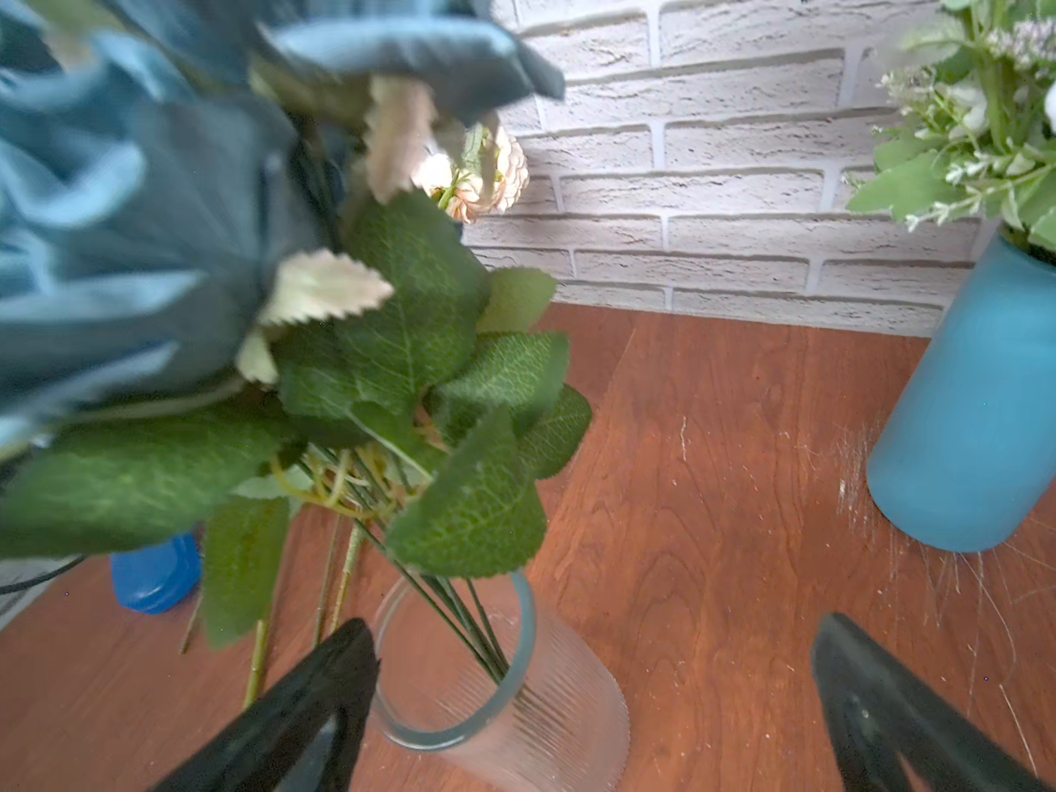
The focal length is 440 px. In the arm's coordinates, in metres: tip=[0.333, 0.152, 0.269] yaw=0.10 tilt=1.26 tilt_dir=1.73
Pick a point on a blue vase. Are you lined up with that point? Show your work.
Blue vase: pixel (1038, 344)
Spot straight below the gripper: (671, 782)
Gap right in the picture: about 0.214 m
Gap up in the picture: about 0.136 m
Picture right, in the arm's axes = (cos(yaw), sin(yaw)) = (cos(0.10), sin(0.10)) = (0.995, 0.100)
Picture up, in the arm's axes = (-sin(yaw), cos(yaw)) = (-0.100, 0.995)
Move = gap right * picture right + gap up * picture up = 0.214 * (0.995, 0.100) + 0.136 * (-0.100, 0.995) = (0.199, 0.157) m
Goal = tip + move = (0.333, 0.152) + (0.199, 0.157) = (0.532, 0.309) m
Distance to move = sqrt(0.199^2 + 0.157^2) = 0.253 m
Lined up (within 0.02 m)? 0.253 >= 0.02, so no
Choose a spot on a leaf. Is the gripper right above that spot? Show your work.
Leaf: pixel (246, 529)
Spot straight below the gripper: (671, 782)
Gap right in the picture: about -0.114 m
Gap up in the picture: about 0.042 m
Picture right, in the arm's axes = (cos(yaw), sin(yaw)) = (cos(0.10), sin(0.10)) = (0.995, 0.100)
Picture up, in the arm's axes = (-sin(yaw), cos(yaw)) = (-0.100, 0.995)
Move = gap right * picture right + gap up * picture up = -0.114 * (0.995, 0.100) + 0.042 * (-0.100, 0.995) = (-0.118, 0.030) m
Goal = tip + move = (0.333, 0.152) + (-0.118, 0.030) = (0.215, 0.182) m
Distance to move = sqrt((-0.118)^2 + 0.030^2) = 0.122 m
Lined up (within 0.02 m)? 0.122 >= 0.02, so no
